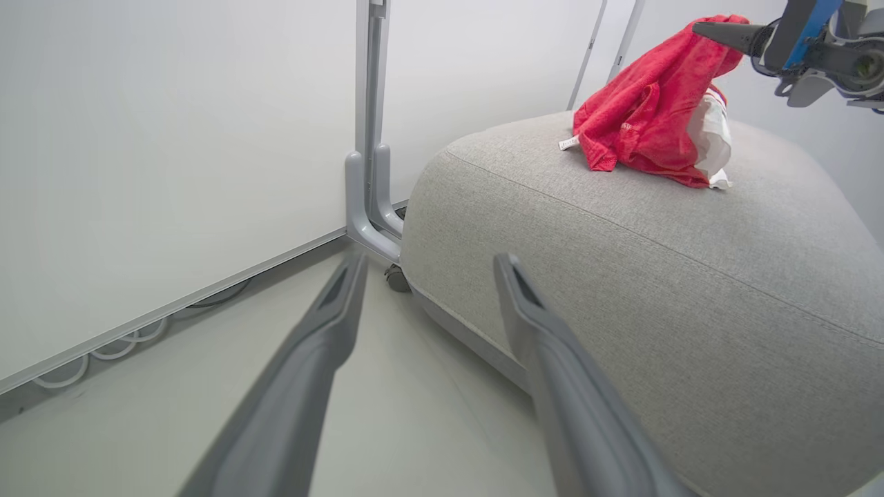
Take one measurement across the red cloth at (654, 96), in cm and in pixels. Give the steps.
Physical size ≈ 14.8 cm
Edges: (636, 168), (670, 37)
Size in the image = sqrt((670 - 636)^2 + (168 - 37)^2) = 135 px
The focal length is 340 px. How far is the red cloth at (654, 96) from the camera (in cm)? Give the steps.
Distance from the camera = focal length * physical size / size in the image = 340 * 14.8 / 135 = 37.3 cm
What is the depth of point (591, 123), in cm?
39.3
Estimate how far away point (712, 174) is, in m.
0.366
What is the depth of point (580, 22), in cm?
118.1
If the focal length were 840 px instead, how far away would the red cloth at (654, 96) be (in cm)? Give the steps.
Distance from the camera = focal length * physical size / size in the image = 840 * 14.8 / 135 = 92.1 cm
